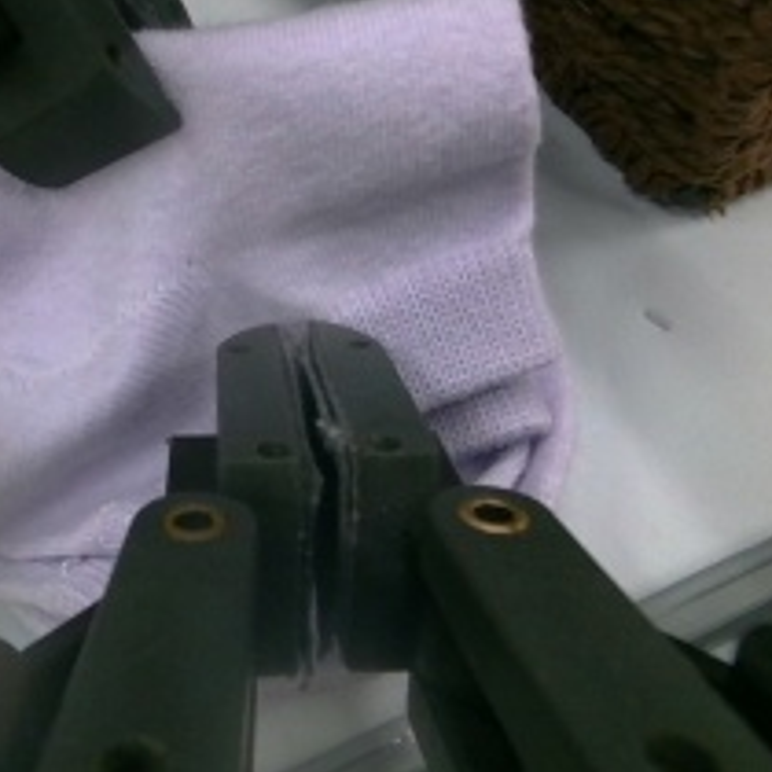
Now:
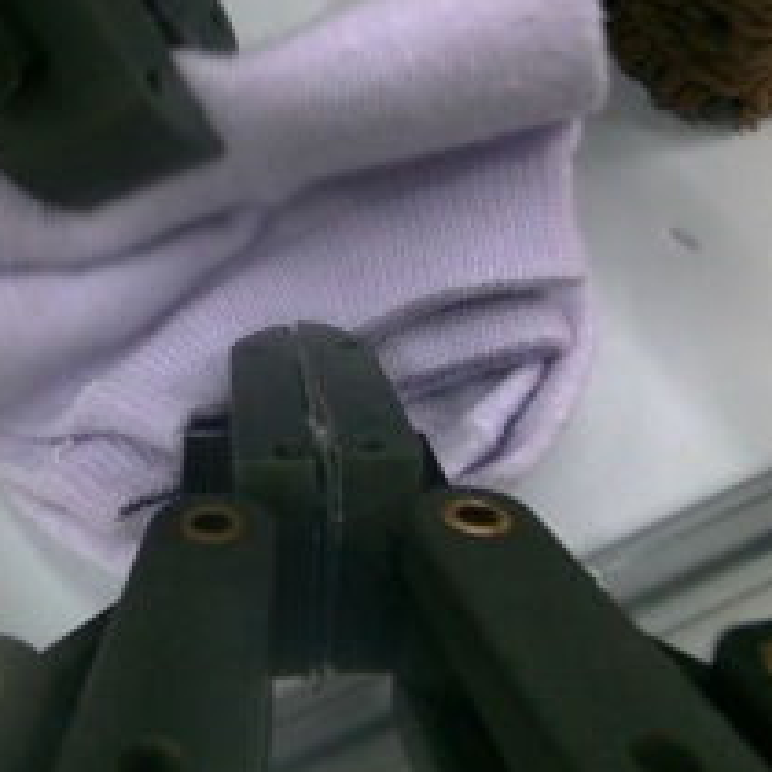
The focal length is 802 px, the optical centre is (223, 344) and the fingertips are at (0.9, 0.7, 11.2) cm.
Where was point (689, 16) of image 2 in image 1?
[658, 109]
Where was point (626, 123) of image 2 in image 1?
[601, 206]
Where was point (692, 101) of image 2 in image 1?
[663, 187]
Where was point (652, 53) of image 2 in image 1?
[624, 142]
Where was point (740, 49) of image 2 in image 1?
[705, 144]
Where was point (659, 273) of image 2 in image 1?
[634, 352]
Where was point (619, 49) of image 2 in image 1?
[593, 134]
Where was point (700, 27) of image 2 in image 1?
[668, 120]
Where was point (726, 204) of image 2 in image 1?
[696, 285]
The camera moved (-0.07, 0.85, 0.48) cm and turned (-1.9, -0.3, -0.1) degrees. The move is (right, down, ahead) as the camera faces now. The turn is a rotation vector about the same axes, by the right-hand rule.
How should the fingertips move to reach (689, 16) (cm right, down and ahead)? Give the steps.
Same point in image 1: (658, 109)
Lens distortion: small
Without the rotation = (658, 109) rotated by (1.9, 0.3, 0.1) degrees = (668, 80)
Parallax in y = 80 - 16 = 64 px
Pixels from centre = 80 - 344 = -264 px
Depth = (focal length * move down - pixels from centre * move ahead) / parallax = (802 * 0.85 - (-264) * 0.48) / 64 = (681.7 - (-126.72)) / 64 = 808.42 / 64 = 12.6 cm
Right of the camera = (x - centre x) * depth / focal length = (689 - 223) * 12.6 / 802 = 7.3 cm
Down from the camera = (y - centre y) * depth / focal length = (16 - 344) * 12.6 / 802 = -5.2 cm
Offset = (right, down, depth) - fingertips = (7.3, -5.2, 12.6) - (0.9, 0.7, 11.2) = (6.4, -5.9, 1.4) cm
If I closed now, would that point be between the fingertips? no
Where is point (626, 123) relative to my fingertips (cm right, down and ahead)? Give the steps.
Same point in image 1: (601, 206)
Lens distortion: small
Without the rotation = (601, 206) rotated by (1.9, 0.3, 0.1) degrees = (609, 179)
Parallax in y = 179 - 123 = 56 px
Pixels from centre = 179 - 344 = -165 px
Depth = (focal length * move down - pixels from centre * move ahead) / parallax = (802 * 0.85 - (-165) * 0.48) / 56 = (681.7 - (-79.2)) / 56 = 760.9 / 56 = 13.6 cm
Right of the camera = (x - centre x) * depth / focal length = (626 - 223) * 13.6 / 802 = 6.8 cm
Down from the camera = (y - centre y) * depth / focal length = (123 - 344) * 13.6 / 802 = -3.7 cm
Offset = (right, down, depth) - fingertips = (6.8, -3.7, 13.6) - (0.9, 0.7, 11.2) = (5.9, -4.4, 2.4) cm
If I closed now, would that point be between the fingertips? no
